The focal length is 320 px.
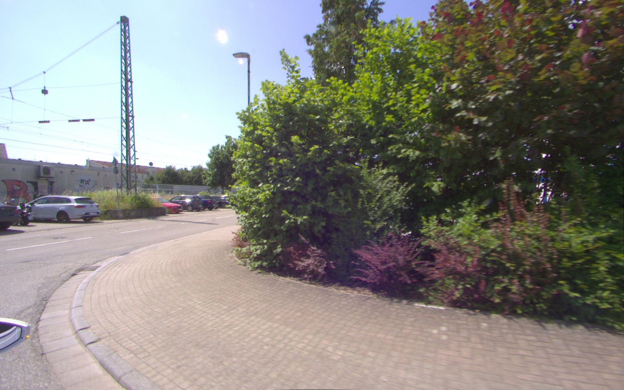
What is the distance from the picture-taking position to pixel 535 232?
3.76m

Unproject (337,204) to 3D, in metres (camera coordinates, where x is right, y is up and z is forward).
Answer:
(0.44, -0.07, 5.46)

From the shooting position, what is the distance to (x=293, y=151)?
231 inches

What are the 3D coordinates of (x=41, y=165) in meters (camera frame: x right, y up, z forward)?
(-18.01, 2.29, 21.23)

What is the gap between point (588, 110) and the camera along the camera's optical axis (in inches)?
167

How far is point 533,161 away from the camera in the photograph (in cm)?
473

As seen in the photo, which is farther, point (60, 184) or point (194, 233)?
point (60, 184)

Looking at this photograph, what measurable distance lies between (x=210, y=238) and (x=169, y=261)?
173 inches

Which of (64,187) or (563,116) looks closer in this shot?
(563,116)

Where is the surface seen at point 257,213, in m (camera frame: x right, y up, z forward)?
(-1.14, -0.25, 6.58)

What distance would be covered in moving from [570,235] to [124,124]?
82.5ft

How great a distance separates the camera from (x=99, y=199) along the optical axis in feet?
68.1

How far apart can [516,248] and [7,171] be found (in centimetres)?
2636

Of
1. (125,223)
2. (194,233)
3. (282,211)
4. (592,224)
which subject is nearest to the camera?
(592,224)

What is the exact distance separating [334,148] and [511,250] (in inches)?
123

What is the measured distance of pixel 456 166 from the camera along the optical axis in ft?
16.9

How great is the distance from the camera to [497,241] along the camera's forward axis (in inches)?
147

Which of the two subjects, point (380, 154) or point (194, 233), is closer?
point (380, 154)

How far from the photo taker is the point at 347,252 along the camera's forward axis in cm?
533

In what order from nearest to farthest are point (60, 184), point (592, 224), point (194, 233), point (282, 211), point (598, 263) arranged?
point (598, 263), point (592, 224), point (282, 211), point (194, 233), point (60, 184)

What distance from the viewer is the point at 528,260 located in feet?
11.7

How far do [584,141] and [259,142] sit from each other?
17.8 ft

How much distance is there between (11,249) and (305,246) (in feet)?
30.0
